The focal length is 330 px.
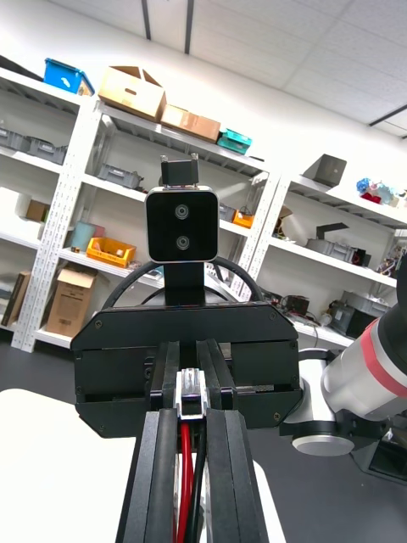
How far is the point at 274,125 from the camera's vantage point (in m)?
2.845

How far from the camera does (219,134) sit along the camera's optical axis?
2211 mm

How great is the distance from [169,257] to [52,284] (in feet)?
8.011

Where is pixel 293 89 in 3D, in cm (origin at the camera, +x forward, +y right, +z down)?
(275.2, 77.7, -150.9)

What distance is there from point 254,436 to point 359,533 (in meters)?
0.727

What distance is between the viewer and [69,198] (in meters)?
2.280

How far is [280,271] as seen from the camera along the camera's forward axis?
113.26 inches

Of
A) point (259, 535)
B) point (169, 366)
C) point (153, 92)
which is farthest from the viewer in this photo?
point (153, 92)

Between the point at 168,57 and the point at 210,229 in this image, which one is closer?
the point at 210,229

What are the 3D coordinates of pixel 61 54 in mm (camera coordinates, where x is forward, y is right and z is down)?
(2634, -1114, -1728)

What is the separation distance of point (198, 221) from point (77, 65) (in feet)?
10.180

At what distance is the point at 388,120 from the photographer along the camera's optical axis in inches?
108.86

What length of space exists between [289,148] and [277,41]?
2.782ft

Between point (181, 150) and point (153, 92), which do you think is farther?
point (181, 150)

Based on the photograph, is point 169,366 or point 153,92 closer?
point 169,366

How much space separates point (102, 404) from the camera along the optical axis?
17.1 centimetres

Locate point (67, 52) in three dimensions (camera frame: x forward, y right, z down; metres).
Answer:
(2.636, -1.067, -1.749)

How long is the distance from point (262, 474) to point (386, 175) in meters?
2.935

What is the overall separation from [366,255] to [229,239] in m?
1.129

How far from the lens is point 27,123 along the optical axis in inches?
102.52

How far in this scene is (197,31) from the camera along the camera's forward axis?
2.397 m

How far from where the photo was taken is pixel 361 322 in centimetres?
257.6

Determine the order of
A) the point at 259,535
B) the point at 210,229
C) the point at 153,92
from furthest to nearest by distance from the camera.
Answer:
the point at 153,92
the point at 210,229
the point at 259,535
